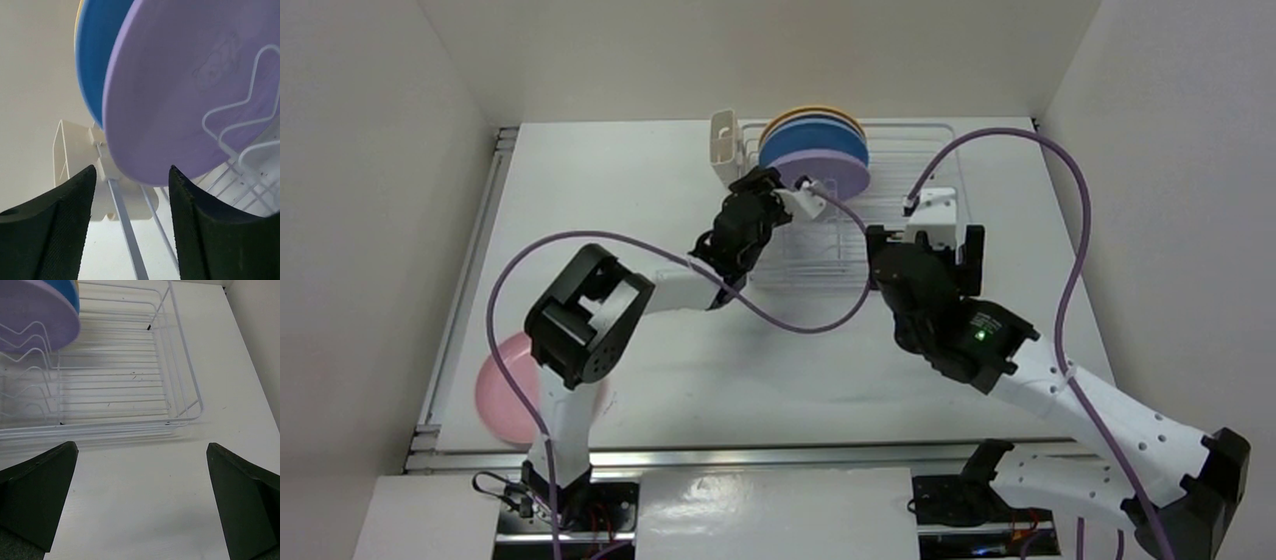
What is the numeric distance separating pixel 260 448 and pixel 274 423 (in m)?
0.073

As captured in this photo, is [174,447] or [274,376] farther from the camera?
[274,376]

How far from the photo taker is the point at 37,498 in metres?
0.105

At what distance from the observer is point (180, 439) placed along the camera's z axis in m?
0.427

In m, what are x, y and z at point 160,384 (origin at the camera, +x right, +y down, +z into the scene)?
(0.041, -0.073, 0.466)

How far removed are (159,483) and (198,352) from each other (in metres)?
0.309

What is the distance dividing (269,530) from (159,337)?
19.54 inches

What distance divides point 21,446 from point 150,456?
0.212 meters

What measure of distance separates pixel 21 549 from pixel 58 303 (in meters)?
0.321

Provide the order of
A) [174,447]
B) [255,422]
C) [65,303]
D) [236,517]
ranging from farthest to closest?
[255,422]
[174,447]
[65,303]
[236,517]

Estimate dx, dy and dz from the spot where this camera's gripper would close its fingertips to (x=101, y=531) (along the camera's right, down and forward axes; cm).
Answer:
(-5.9, 15.0, 19.8)

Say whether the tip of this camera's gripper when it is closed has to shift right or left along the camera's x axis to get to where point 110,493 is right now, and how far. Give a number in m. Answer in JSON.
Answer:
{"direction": "left", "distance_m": 0.048}

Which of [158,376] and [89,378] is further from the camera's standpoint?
[158,376]

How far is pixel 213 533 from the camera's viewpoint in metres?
0.372

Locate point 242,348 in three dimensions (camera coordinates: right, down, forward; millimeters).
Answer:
(252, -177, 549)

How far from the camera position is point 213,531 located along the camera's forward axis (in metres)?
0.373

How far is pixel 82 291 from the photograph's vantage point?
525 mm

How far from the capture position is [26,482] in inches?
3.81

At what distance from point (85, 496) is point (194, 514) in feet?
0.598

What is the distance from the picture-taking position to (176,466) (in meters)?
0.406

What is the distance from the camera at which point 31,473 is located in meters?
0.101

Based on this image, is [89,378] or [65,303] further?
[89,378]

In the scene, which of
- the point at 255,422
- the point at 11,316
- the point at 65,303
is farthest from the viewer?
the point at 255,422

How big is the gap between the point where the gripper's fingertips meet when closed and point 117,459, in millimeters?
251

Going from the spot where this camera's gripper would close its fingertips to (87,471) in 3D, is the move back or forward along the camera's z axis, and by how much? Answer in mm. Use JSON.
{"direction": "forward", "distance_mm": 228}

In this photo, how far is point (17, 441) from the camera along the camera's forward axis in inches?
14.84

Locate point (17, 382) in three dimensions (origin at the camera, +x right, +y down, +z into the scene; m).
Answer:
(-0.219, -0.067, 0.415)
